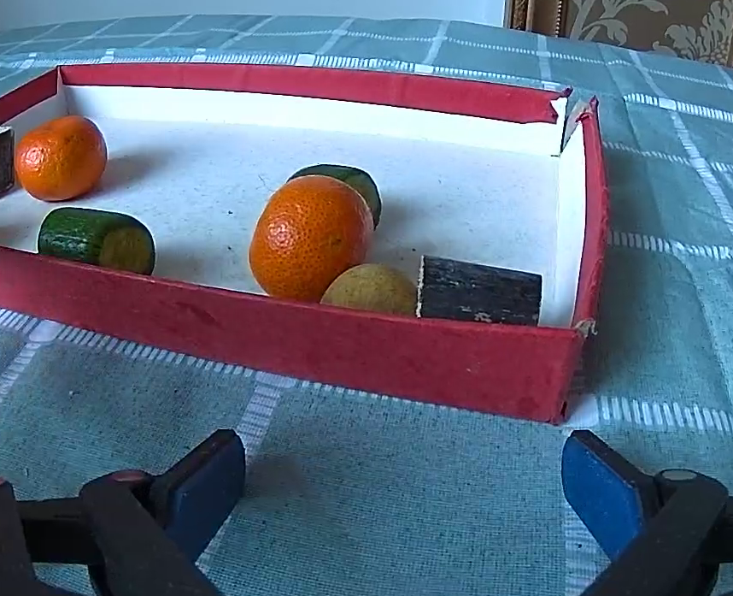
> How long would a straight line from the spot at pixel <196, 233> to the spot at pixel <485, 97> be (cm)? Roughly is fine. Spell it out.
Sixteen centimetres.
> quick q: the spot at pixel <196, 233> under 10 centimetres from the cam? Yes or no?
No.
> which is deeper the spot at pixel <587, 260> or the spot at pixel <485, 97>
The spot at pixel <485, 97>.
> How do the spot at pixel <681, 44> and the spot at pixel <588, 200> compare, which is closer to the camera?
The spot at pixel <588, 200>.
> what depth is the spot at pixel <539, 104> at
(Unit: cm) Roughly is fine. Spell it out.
Thirty-one centimetres.
